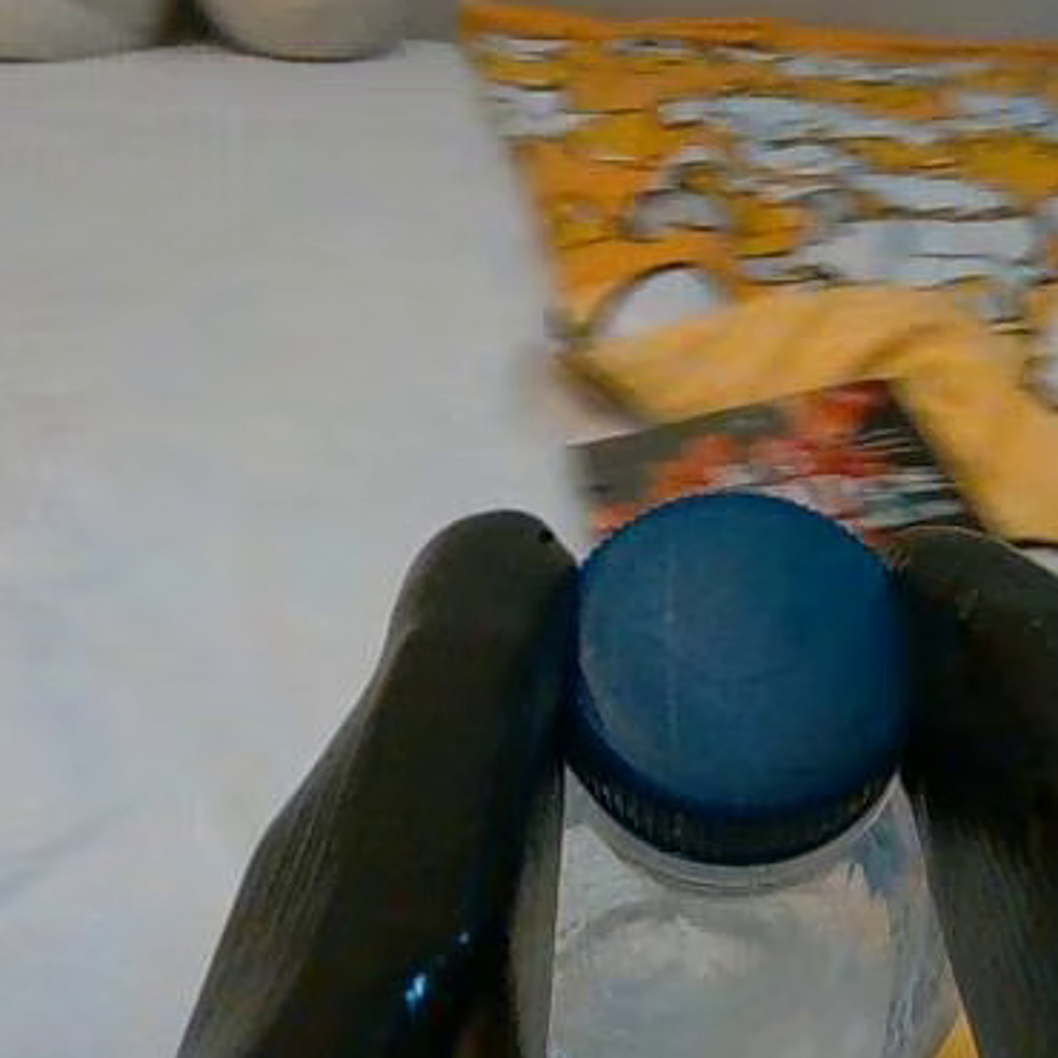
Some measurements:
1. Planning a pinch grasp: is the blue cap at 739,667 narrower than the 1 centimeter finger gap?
No.
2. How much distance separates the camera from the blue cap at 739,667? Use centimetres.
Approx. 8.5 centimeters.
